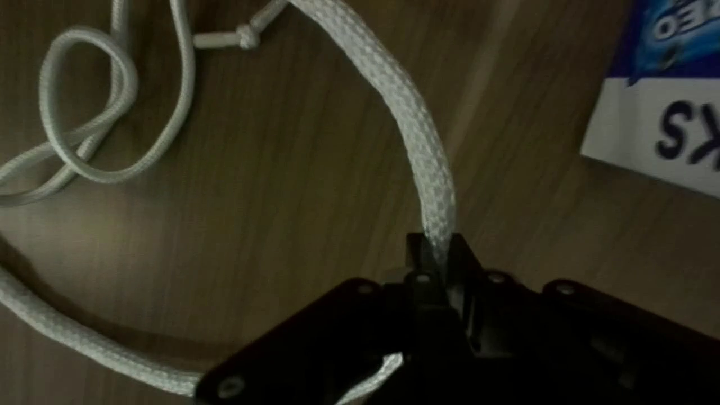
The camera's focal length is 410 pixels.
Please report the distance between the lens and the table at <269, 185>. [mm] about 235 mm
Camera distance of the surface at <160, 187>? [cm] about 23 cm
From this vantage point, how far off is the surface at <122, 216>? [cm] about 24 cm
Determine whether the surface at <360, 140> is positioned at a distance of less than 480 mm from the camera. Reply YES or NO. YES
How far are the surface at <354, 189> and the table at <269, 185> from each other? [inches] about 2 in
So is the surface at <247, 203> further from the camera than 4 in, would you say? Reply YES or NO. YES
